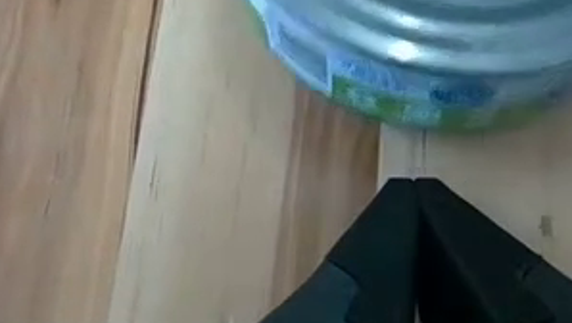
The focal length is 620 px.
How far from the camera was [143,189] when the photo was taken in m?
0.124

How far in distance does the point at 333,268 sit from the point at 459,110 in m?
0.043

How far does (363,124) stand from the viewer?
12.2cm

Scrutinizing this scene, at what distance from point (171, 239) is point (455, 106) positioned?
5.8 cm

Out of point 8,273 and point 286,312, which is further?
point 8,273

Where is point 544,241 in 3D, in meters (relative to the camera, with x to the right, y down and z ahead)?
(0.049, 0.015, 0.113)

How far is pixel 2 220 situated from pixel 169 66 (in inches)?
1.66

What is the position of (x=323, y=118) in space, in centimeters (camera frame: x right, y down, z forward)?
(0.8, -0.9, 12.2)

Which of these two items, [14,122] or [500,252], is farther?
[14,122]

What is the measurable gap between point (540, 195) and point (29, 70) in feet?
0.343

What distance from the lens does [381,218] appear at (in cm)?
8.8

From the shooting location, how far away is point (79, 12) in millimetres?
133

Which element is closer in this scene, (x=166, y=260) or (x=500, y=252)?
(x=500, y=252)

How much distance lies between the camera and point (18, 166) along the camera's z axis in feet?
0.417

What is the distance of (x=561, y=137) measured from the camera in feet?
0.388

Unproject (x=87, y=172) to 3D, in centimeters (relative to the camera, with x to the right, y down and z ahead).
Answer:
(-3.8, 0.2, 12.6)

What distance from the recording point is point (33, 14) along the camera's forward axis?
134mm

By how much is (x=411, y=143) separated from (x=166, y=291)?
53 mm

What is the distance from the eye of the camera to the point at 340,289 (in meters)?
0.068

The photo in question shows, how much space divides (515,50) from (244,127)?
56 mm

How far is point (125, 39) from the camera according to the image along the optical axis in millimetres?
131
